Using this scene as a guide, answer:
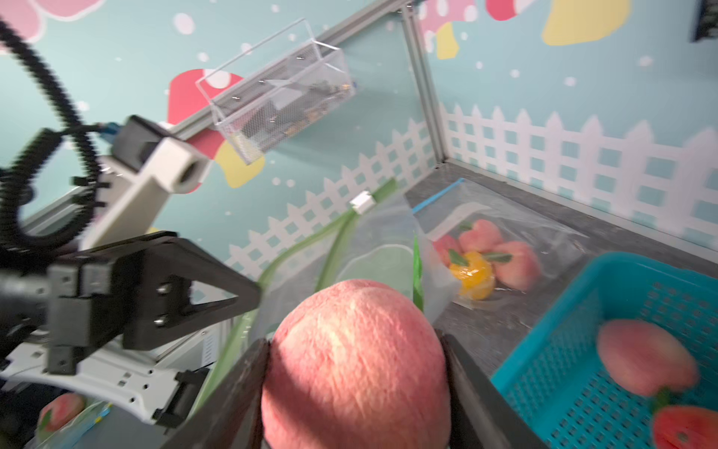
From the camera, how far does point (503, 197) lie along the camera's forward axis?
55.6 centimetres

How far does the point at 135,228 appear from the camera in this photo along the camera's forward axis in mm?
177

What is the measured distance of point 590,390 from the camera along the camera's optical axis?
1.006 feet

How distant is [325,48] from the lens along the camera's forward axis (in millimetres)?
536

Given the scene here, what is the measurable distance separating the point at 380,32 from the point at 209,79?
1.335ft

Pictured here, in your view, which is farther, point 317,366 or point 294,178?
point 294,178

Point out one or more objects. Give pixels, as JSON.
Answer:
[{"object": "white slider", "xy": [361, 202]}]

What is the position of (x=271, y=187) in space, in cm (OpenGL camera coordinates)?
(-21.1, 7.3, -64.8)

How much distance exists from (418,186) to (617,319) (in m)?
0.506

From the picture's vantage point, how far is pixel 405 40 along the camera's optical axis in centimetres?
64.6

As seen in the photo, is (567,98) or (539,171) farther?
(539,171)

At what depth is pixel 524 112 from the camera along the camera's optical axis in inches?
20.21

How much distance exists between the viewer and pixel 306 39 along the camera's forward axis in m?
0.551

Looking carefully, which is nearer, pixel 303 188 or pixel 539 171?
pixel 539 171

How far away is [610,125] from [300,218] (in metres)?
0.659

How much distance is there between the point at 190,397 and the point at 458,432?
18.20 inches

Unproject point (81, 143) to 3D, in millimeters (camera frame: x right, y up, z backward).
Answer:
(-165, 42, -152)

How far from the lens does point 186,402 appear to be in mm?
381
